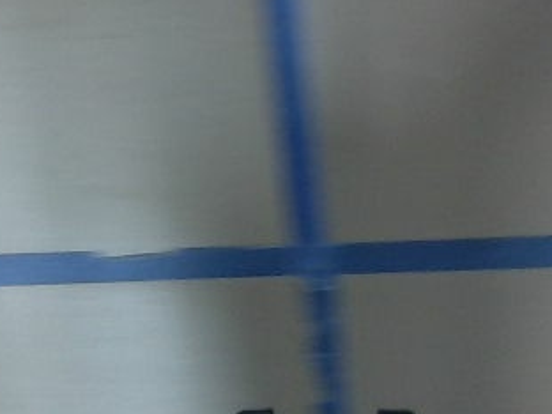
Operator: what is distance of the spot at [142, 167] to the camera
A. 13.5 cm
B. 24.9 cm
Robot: B
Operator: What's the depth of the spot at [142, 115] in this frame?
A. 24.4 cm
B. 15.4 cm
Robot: A
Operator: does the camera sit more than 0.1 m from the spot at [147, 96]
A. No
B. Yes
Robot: B
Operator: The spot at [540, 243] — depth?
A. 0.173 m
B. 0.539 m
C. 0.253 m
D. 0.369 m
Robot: C
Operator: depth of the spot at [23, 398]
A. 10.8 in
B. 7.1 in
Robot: A
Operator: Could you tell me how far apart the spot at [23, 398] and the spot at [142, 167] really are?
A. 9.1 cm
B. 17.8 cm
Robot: A
